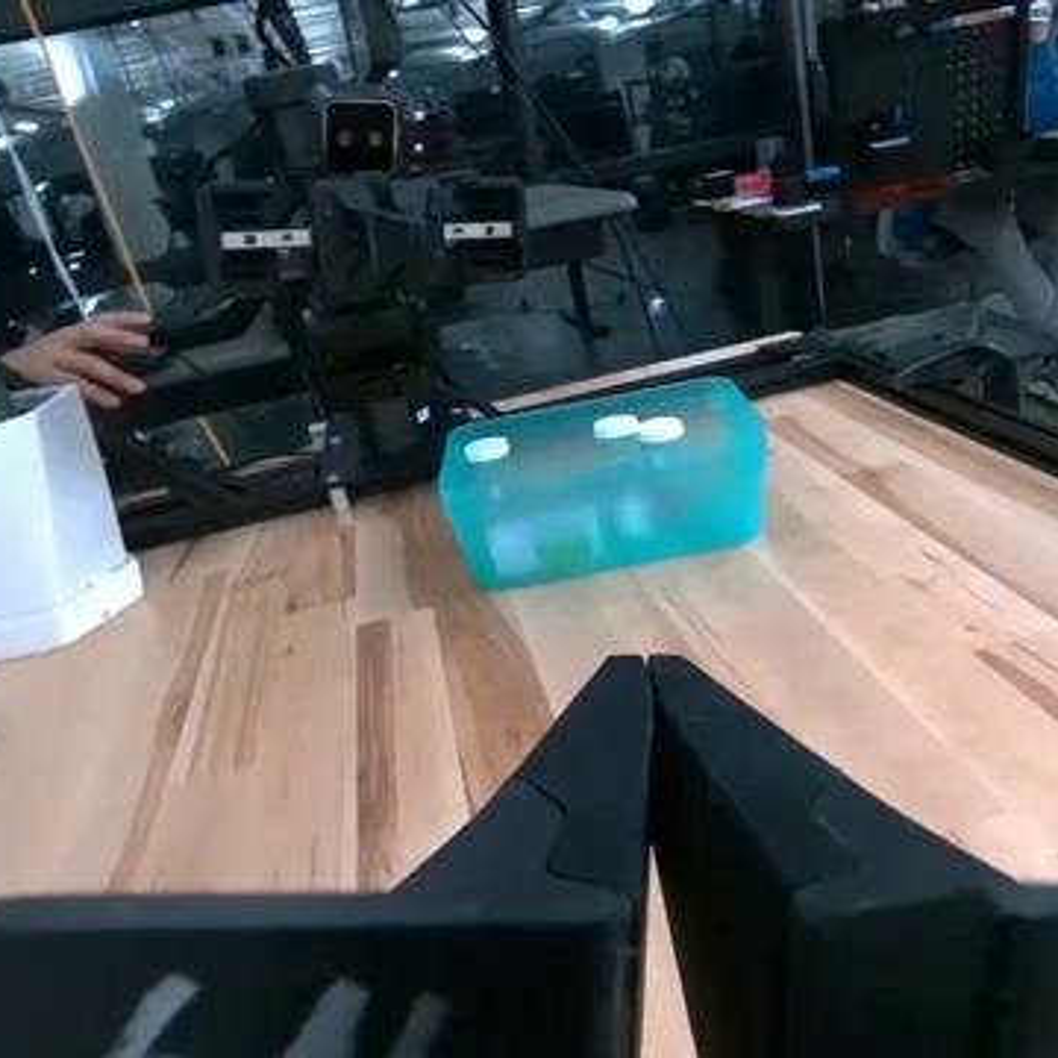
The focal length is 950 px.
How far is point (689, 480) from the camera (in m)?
0.51
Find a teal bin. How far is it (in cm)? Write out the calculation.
Position in the image: (606, 509)
Opposite edges: (447, 515), (767, 452)
Span in the image = sqrt((767 - 447)^2 + (515 - 452)^2) = 326 px
Physical span: about 17.6 cm
Distance = focal length * physical span / span in the image = 950 * 17.6 / 326 = 51.3 cm
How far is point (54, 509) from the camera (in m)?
0.55
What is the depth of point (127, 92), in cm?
330.7
